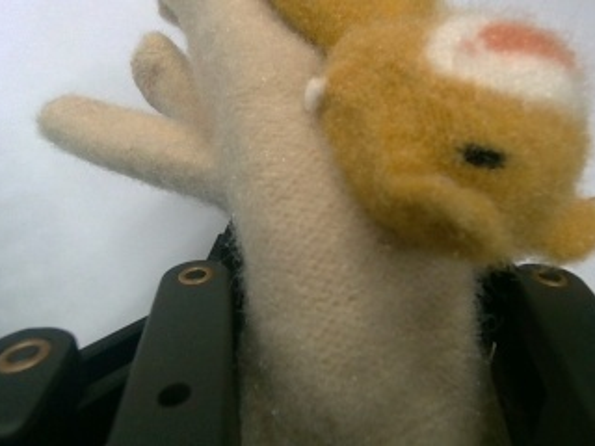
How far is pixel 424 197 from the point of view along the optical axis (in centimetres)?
6.0

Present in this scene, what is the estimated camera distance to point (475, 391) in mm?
71

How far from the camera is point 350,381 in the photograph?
0.066m

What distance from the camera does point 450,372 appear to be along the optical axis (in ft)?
0.226

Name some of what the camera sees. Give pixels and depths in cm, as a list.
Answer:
- glove (348, 279): 6.7 cm

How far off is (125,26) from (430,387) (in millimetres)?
252

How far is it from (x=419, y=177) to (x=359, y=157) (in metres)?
0.011

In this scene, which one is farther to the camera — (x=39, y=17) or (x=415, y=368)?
(x=39, y=17)

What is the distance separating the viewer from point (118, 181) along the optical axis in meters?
0.202

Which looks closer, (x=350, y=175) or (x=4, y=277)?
(x=350, y=175)

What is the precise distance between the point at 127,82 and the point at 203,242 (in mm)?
103

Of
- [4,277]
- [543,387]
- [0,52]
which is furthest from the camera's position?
[0,52]

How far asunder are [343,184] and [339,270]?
1.5cm

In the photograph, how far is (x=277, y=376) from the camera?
6.9 centimetres

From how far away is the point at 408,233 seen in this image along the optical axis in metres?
0.065

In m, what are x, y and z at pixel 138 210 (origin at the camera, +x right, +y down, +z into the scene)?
(-0.075, -0.006, 0.196)

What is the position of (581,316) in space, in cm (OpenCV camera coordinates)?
(4.7, 1.6, 6.3)

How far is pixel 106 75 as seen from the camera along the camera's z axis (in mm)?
225
